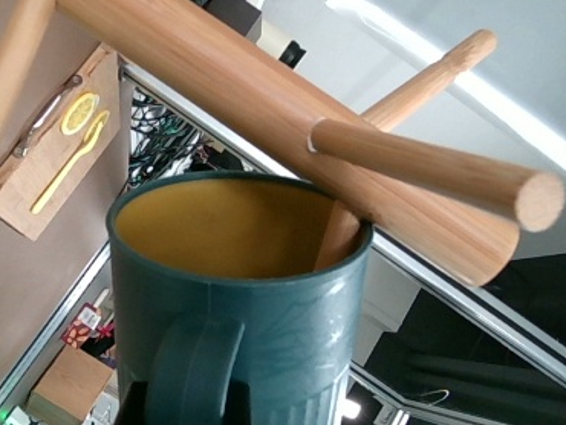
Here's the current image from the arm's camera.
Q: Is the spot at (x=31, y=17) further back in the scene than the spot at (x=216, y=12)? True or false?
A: False.
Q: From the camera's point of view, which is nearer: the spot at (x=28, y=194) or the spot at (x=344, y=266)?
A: The spot at (x=344, y=266).
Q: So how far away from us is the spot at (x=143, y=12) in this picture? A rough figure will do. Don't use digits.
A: Sixteen centimetres.
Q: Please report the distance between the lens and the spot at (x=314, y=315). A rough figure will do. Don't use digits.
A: Sixteen centimetres.
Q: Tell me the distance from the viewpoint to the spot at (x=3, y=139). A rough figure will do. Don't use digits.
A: Fifty-nine centimetres.
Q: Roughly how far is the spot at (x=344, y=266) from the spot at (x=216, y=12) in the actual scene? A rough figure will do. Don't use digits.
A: Seventy-two centimetres.
